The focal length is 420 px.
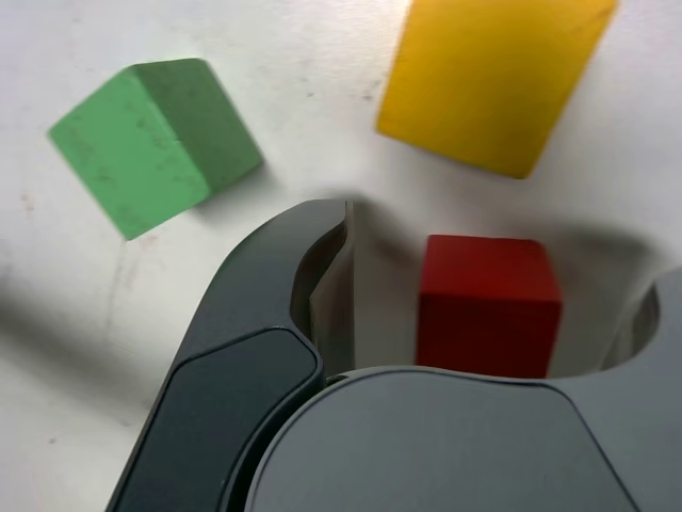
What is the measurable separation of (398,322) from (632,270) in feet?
0.274

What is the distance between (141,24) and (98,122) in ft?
0.163

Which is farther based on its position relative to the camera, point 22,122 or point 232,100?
point 22,122

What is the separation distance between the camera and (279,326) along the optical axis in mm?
75

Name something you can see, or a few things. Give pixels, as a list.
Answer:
- small solid yellow cube (491,77)
- red cube (487,304)

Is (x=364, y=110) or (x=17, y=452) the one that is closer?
(x=364, y=110)

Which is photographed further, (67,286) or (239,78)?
(67,286)

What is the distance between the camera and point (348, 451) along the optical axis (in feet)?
0.177

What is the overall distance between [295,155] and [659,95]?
11.0cm

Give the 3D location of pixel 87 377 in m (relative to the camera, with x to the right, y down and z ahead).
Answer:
(-0.152, 0.073, 0.252)

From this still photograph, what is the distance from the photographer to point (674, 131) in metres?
0.114

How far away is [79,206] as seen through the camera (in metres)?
0.189

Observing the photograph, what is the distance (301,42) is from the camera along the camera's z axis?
0.132m

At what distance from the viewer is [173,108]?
116 millimetres

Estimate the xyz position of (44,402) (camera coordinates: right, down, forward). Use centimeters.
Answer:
(-19.7, 9.8, 27.7)

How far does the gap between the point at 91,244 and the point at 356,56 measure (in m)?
0.153

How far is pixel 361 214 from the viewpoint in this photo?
6.06 inches

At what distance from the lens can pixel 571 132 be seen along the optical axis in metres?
0.121
